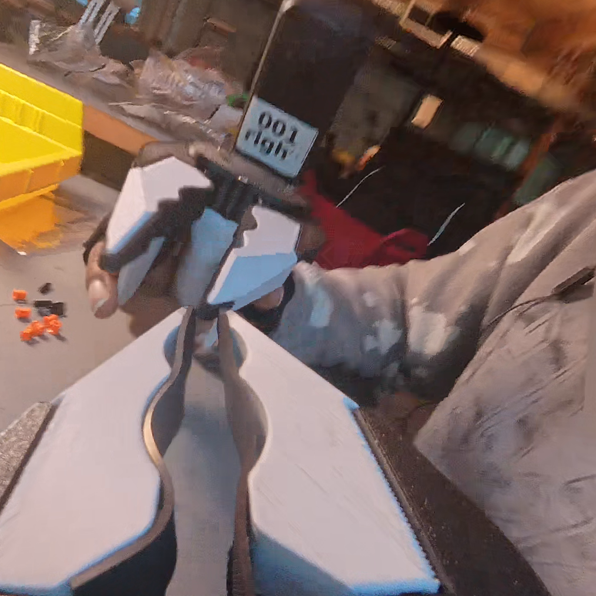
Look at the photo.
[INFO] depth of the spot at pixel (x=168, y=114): 71 centimeters.
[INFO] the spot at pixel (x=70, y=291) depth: 37 centimeters.
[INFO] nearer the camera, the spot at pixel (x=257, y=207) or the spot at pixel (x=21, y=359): The spot at pixel (x=257, y=207).
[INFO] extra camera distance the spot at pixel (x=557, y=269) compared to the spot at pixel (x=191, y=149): 8 centimeters.
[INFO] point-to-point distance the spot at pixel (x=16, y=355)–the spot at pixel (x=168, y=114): 53 centimeters.
